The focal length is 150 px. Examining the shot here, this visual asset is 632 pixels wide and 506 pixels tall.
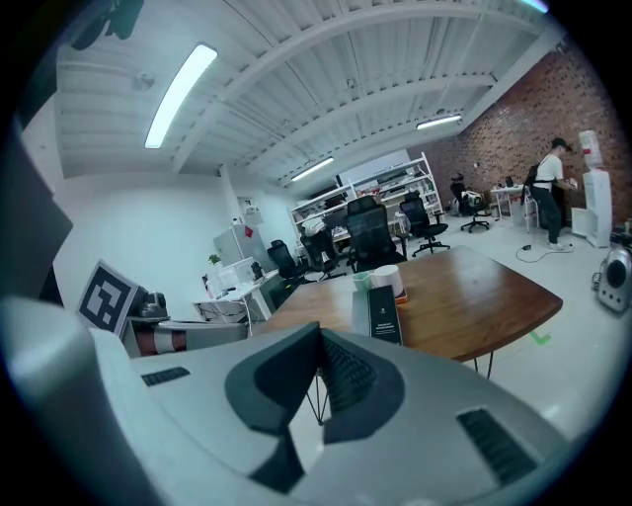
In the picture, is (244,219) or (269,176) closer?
(244,219)

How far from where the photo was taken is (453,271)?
1.421 feet

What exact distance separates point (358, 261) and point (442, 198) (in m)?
4.627

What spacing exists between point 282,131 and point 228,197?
1.492 m

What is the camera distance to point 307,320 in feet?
1.724

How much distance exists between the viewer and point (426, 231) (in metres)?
1.943

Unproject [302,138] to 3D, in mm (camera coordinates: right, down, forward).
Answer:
(-300, -2134, 2408)

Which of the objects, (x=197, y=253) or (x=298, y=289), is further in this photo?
(x=197, y=253)

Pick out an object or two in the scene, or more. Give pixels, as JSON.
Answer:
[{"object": "table", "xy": [484, 292]}]

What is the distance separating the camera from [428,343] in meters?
0.246

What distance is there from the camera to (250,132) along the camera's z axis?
184.1 cm

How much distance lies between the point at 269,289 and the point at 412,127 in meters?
4.490

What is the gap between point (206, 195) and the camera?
79.95 inches

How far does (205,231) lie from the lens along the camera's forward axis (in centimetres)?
191.8

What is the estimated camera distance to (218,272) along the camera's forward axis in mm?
1377

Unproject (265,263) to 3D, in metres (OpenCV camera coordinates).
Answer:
(-0.824, 0.176, 2.219)

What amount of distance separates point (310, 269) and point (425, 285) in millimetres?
2041

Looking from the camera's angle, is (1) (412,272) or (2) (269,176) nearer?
(1) (412,272)
